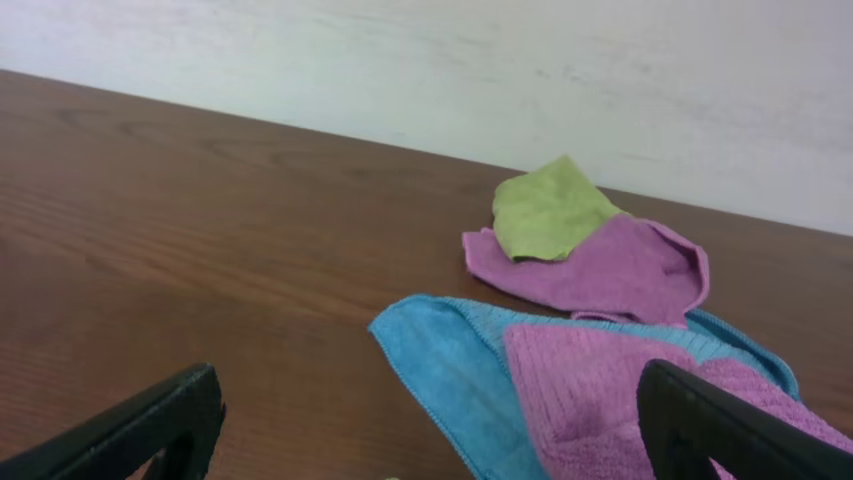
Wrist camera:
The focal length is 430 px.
**Question:** does the gripper need to shift right to line up with the blue cloth at (440, 334)
**Answer:** yep

**Question:** How much reach is still needed along the approach axis to get level with the blue cloth at (440, 334)? Round it. Write numbers in words.
**Answer:** eight inches

